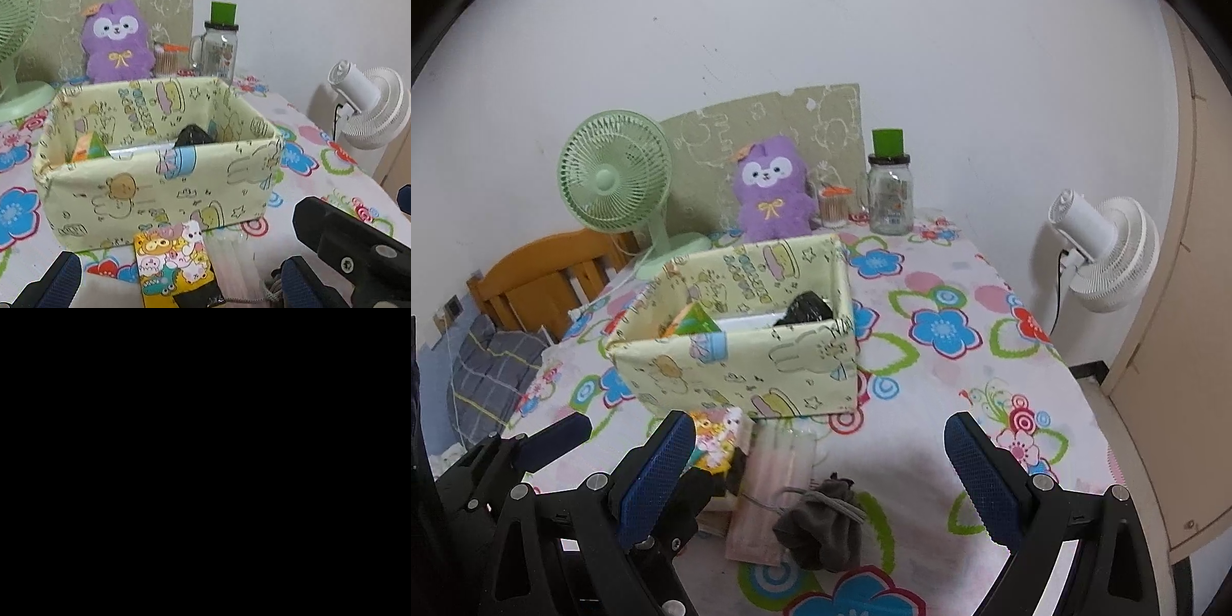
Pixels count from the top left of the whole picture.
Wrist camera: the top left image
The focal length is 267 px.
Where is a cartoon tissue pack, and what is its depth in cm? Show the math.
Position in the image: (177, 275)
Edge pixels: (140, 284), (213, 267)
Span in pixels = sqrt((213 - 140)^2 + (284 - 267)^2) = 75 px
Physical span ≈ 5.0 cm
Distance from the camera = focal length * physical span / span in pixels = 267 * 5.0 / 75 = 17.8 cm
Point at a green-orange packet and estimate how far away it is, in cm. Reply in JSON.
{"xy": [87, 148], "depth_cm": 24.0}
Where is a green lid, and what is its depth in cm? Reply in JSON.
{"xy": [224, 14], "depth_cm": 44.9}
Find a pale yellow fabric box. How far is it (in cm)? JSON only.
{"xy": [159, 181], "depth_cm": 18.3}
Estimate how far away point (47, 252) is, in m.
0.221
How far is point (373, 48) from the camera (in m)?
0.704
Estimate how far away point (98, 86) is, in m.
0.274
